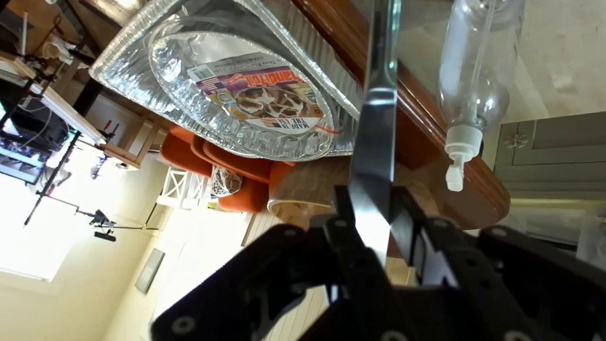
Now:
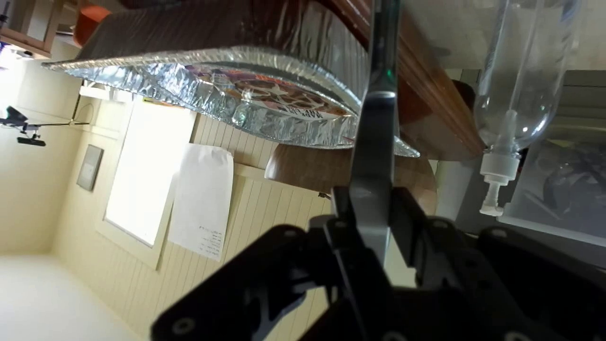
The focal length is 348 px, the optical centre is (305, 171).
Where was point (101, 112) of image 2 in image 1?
[170, 219]
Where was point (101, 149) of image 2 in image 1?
[163, 253]
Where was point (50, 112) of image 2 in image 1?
[129, 217]
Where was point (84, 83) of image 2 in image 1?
[161, 192]
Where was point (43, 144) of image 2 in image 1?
[114, 239]
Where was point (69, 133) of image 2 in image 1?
[140, 237]
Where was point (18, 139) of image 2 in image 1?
[95, 233]
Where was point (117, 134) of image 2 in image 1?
[179, 239]
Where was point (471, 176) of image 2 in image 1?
hidden
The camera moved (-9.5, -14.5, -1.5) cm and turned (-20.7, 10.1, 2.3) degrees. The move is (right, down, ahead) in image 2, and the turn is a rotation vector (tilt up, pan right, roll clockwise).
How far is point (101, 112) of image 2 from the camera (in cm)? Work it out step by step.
In image 1: (170, 219)
Lens distortion: small
With the camera's turn undone = (170, 219) rotated by (20.7, -10.1, -2.3) degrees = (90, 97)
Shift in y = 97 - 112 = -15 px
Pixels from centre = 97 - 171 = -74 px
Depth = (focal length * move down - pixels from centre * move ahead) / shift = (348 * (-14.5) - (-74) * (-1.5)) / (-15) = (-5046 - 111) / (-15) = -5157 / (-15) = 343.8 cm
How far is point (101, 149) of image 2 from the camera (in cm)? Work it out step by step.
In image 1: (163, 253)
Lens distortion: small
With the camera's turn undone = (163, 253) rotated by (20.7, -10.1, -2.3) degrees = (90, 134)
Shift in y = 134 - 149 = -15 px
Pixels from centre = 134 - 171 = -37 px
Depth = (focal length * move down - pixels from centre * move ahead) / shift = (348 * (-14.5) - (-37) * (-1.5)) / (-15) = (-5046 - 55.5) / (-15) = -5101.5 / (-15) = 340.1 cm
